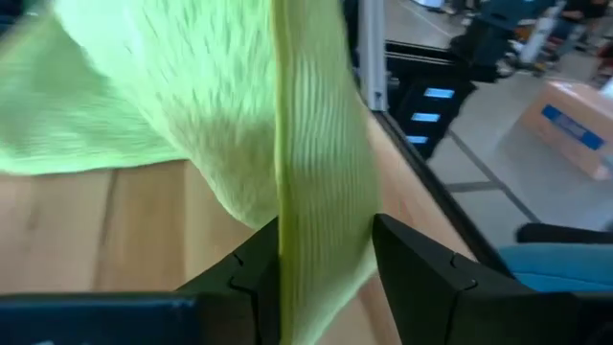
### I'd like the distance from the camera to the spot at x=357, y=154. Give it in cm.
9.6 centimetres

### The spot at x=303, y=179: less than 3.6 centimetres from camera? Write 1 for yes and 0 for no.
0

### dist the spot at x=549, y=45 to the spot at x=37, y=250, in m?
4.750 metres

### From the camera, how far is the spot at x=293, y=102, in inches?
3.2 inches

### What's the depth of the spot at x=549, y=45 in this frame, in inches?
140.1 inches

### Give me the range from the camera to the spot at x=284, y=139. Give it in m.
0.080 metres

